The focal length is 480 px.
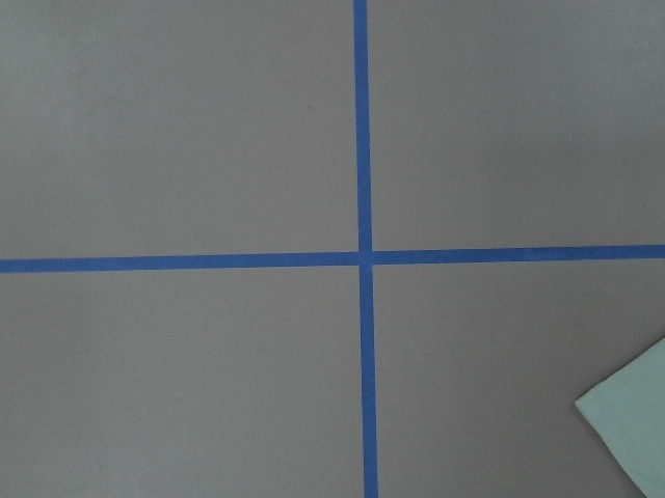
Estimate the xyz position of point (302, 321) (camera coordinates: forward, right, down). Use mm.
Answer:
(354, -22, 51)

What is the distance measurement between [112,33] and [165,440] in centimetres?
30.7

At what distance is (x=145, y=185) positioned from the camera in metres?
0.36

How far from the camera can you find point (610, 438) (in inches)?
13.49

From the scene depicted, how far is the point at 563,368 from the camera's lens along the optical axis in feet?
1.14

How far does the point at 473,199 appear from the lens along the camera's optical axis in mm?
354

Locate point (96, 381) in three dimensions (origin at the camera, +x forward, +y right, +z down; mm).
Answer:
(356, -175, 96)

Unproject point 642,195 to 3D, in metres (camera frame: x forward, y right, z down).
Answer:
(0.350, 0.225, -0.041)

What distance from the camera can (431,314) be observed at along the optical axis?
1.153 ft

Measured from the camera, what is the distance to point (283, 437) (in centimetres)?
35.1

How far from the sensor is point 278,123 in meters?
0.36

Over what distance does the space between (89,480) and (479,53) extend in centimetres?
42.7

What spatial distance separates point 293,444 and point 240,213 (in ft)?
0.57

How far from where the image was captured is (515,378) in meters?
0.35

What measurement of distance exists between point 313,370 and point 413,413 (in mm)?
78

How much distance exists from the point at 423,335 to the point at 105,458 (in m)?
0.25

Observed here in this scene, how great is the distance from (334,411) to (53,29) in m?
0.36

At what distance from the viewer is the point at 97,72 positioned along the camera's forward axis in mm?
365
